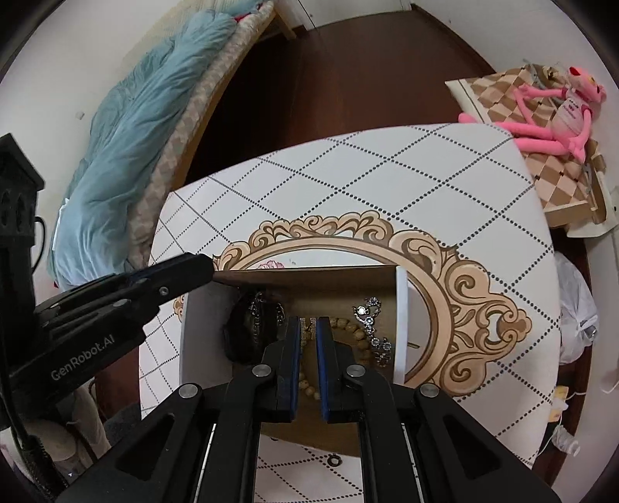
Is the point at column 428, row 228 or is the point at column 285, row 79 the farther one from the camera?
the point at column 285, row 79
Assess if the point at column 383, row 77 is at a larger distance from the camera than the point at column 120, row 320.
yes
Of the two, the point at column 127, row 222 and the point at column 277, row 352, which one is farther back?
the point at column 127, row 222
